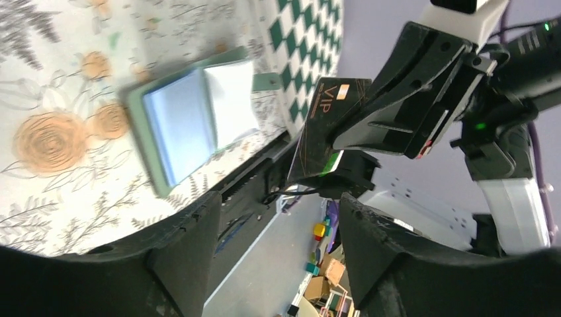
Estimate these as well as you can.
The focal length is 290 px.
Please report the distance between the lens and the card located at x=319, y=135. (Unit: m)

It's 0.213 m away.

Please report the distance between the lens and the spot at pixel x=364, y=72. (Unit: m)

It's 0.716 m away.

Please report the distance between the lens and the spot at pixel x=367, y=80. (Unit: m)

It's 0.210 m away.

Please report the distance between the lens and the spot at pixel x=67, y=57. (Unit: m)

It's 0.173 m away.

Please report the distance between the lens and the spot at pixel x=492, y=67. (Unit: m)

It's 0.208 m away.

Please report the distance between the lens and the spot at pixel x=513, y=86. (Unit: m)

It's 0.255 m away.

